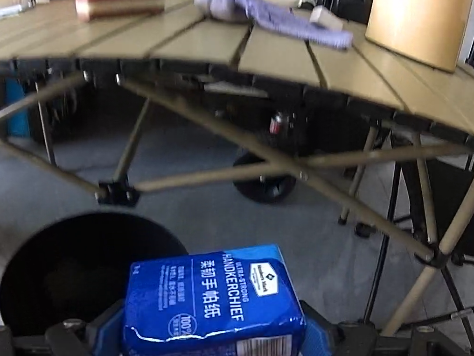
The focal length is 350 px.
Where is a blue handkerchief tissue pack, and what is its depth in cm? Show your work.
Pixel: (212, 302)
Opposite edges: (124, 322), (297, 299)
Size in pixels = sqrt((297 - 124)**2 + (322 - 299)**2) = 175 px
True size ~ 6.4 cm
Distance from the camera = focal length * true size / size in pixels = 350 * 6.4 / 175 = 12.8 cm
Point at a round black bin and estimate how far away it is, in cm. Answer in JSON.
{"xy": [85, 265], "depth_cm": 45.4}
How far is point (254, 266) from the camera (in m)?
0.140
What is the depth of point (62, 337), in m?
0.085
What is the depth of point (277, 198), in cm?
87.4
